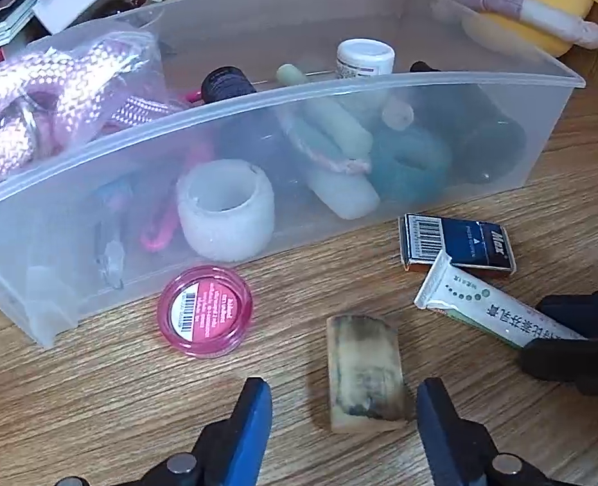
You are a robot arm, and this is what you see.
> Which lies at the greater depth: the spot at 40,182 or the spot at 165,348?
spot at 165,348
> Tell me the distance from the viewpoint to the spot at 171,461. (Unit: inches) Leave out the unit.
2.9
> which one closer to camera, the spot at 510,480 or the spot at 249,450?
spot at 510,480
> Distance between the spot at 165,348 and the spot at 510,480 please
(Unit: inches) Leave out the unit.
4.7
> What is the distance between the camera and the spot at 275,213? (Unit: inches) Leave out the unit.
5.6
